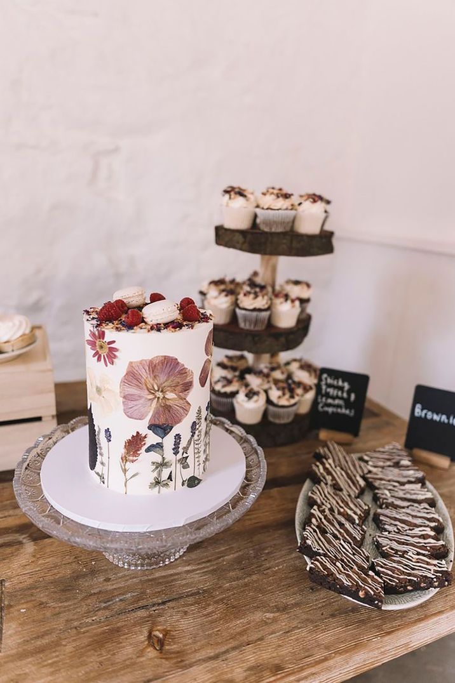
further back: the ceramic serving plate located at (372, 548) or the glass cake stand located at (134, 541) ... The ceramic serving plate
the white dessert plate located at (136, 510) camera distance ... 80 cm
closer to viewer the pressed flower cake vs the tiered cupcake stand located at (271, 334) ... The pressed flower cake
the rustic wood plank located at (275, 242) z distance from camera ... 106 cm
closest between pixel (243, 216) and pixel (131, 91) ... Pixel (243, 216)
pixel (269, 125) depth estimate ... 143 cm
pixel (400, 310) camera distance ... 144 cm
